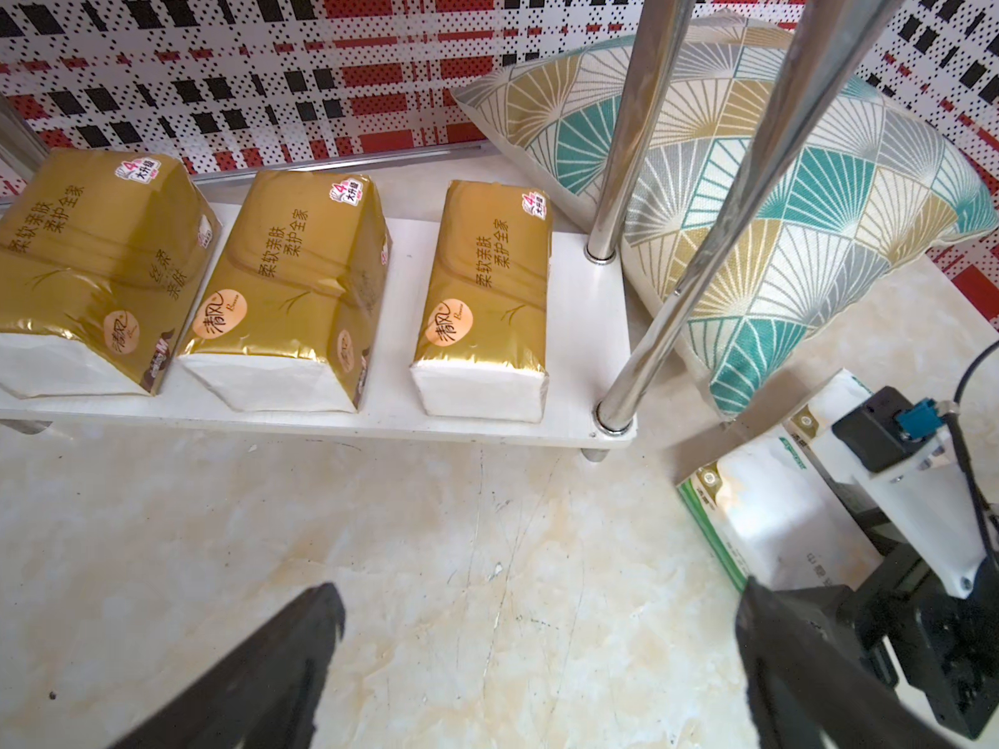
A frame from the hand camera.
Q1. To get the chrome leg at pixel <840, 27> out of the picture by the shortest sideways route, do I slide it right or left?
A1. Right

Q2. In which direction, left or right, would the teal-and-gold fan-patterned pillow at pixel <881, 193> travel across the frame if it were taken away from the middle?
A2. Right

